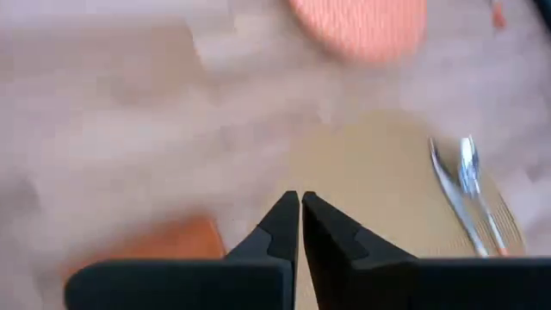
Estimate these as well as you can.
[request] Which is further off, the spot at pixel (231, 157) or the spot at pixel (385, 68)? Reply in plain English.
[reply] The spot at pixel (385, 68), I'd say.
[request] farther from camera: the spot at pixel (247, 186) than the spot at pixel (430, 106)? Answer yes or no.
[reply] no
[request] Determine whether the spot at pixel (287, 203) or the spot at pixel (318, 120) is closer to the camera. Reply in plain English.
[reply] The spot at pixel (287, 203).
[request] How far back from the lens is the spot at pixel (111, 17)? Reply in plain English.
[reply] Roughly 283 mm.
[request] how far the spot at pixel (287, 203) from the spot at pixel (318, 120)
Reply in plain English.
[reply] I'd say 248 mm.
